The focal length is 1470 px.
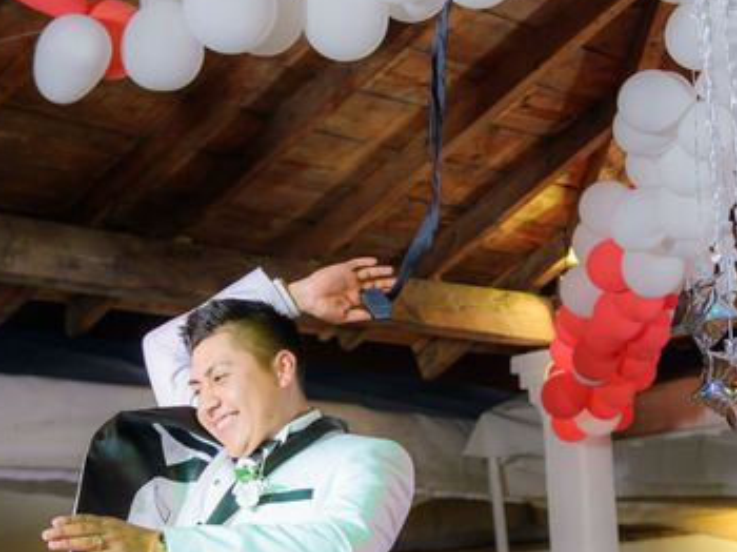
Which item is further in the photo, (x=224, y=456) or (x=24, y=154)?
(x=24, y=154)

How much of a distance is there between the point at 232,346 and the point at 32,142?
2.34 metres

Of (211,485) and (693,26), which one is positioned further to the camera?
(693,26)

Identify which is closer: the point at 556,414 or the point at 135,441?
the point at 135,441

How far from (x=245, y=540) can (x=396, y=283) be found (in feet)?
1.95

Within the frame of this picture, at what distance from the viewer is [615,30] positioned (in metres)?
4.57

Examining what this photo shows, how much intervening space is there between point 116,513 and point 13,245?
2.07m

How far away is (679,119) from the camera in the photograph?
136 inches

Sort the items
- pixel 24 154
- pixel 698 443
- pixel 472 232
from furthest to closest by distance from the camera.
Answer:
pixel 698 443
pixel 472 232
pixel 24 154

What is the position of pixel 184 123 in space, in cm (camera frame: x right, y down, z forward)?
(-52, -43, 420)

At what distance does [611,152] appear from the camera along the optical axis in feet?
16.1

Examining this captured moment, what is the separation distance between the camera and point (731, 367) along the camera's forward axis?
10.5ft

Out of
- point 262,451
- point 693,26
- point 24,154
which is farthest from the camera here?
point 24,154

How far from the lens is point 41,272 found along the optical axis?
4.16 meters

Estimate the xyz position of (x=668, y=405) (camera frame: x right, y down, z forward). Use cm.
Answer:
(109, 47, 529)

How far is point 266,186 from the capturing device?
15.3 feet

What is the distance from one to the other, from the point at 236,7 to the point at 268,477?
1.04 m

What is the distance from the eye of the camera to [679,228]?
143 inches

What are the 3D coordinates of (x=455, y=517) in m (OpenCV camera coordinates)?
(0.53, 1.47, 8.87)

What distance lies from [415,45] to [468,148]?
74 cm

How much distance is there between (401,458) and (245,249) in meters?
2.88

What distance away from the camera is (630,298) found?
4.08 m

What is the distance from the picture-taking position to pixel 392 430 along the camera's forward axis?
5.25 meters
